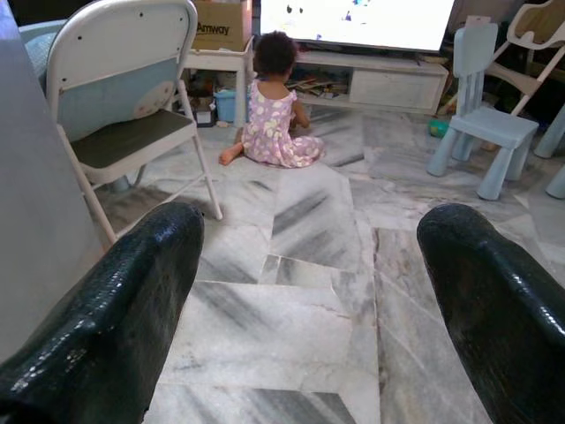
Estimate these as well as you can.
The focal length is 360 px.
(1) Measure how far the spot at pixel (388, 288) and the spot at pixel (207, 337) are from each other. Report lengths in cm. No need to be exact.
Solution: Around 57 centimeters.
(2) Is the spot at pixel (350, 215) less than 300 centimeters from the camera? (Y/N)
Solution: Y.
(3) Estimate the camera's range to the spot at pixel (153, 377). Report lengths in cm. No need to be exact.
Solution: Around 8 centimeters.
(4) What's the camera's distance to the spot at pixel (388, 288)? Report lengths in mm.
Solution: Around 1125 millimeters.
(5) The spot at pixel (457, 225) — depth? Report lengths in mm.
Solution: Around 86 millimeters.
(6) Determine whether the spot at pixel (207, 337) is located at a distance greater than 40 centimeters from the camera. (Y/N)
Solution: Y.
